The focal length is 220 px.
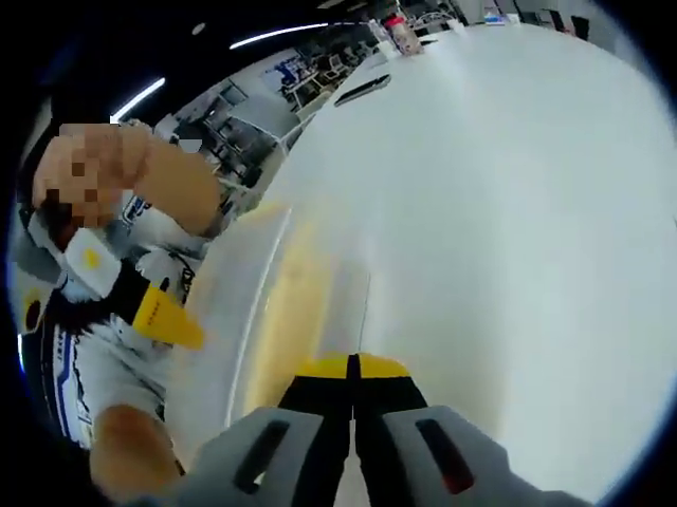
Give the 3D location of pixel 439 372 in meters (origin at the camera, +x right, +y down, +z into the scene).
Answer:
(0.050, 0.063, 0.104)

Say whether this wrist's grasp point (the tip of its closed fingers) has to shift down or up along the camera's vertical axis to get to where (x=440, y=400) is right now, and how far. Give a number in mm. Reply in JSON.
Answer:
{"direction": "down", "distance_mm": 22}

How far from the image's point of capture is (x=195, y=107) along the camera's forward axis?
99.51 inches

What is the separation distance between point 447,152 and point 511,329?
6.62 inches

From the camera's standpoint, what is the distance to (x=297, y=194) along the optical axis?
0.307 m

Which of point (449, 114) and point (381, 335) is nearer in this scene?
point (381, 335)

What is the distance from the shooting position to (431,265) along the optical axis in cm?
14.1

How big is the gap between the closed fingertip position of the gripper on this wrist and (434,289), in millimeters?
55

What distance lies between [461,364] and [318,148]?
390mm

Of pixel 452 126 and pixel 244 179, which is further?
pixel 244 179

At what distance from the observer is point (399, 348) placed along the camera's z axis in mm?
125

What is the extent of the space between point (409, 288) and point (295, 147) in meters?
0.450

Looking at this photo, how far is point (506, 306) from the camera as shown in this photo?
0.328 ft

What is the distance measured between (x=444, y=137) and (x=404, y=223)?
0.392 feet

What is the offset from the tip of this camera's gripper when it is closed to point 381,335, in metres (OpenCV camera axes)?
(0.009, -0.006, 0.007)

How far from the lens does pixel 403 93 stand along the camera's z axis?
320mm

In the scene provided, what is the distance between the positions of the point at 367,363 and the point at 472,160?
0.183m

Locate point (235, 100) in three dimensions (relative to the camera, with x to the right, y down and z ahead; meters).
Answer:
(-2.140, -2.949, 2.991)

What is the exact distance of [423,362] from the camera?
11.2 cm

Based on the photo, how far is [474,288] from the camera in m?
0.116

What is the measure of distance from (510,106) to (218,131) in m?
4.346

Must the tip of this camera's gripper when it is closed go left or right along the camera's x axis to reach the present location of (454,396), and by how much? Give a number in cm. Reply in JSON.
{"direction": "right", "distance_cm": 4.4}

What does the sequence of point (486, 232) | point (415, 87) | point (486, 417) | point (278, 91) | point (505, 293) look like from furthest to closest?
1. point (278, 91)
2. point (415, 87)
3. point (486, 232)
4. point (505, 293)
5. point (486, 417)

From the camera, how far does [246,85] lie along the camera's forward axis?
3.049m

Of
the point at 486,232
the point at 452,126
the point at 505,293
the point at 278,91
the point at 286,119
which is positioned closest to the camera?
the point at 505,293

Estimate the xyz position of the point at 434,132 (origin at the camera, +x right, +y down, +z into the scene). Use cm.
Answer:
(9.6, -14.3, 21.2)

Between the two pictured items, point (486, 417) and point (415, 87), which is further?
point (415, 87)
